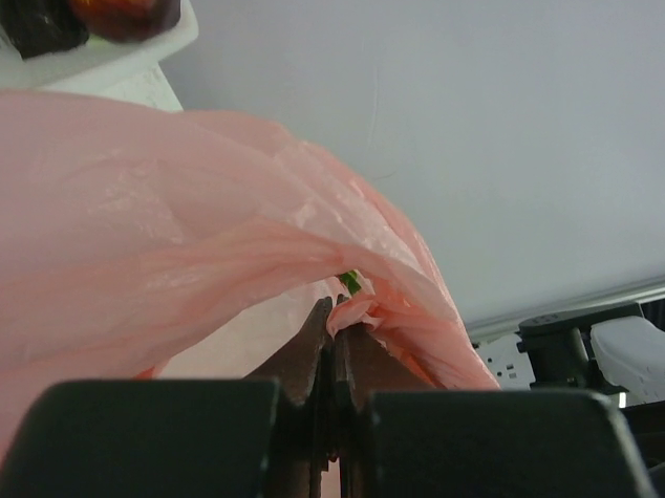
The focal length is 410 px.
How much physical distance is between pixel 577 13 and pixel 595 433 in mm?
707

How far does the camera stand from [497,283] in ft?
2.665

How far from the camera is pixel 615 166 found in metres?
0.674

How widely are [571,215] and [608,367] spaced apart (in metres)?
0.374

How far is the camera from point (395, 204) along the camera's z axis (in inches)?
28.64

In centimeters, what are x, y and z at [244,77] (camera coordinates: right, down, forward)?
(-13.1, -25.8, 61.6)

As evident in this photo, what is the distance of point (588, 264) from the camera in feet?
2.564

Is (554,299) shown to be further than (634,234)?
Yes

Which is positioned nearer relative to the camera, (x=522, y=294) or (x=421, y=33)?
(x=421, y=33)

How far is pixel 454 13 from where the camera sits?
22.20 inches

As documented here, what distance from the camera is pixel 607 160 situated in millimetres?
669

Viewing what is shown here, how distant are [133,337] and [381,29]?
570mm

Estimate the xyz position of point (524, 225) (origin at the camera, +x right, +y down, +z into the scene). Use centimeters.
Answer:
(35.0, -4.2, 74.0)

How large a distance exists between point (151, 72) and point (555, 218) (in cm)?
68.6

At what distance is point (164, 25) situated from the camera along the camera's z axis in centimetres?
34.2

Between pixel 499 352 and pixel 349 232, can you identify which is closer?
pixel 349 232

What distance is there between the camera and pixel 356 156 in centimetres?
68.3

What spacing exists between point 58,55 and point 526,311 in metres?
0.857

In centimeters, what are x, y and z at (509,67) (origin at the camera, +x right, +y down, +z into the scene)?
(26.1, -26.8, 60.0)

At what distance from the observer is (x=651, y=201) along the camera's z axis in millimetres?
706

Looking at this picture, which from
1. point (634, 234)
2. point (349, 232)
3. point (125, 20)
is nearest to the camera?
point (349, 232)

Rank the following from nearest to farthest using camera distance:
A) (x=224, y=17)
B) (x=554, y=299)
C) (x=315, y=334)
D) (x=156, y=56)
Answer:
1. (x=315, y=334)
2. (x=156, y=56)
3. (x=224, y=17)
4. (x=554, y=299)

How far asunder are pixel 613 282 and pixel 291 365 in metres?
0.916
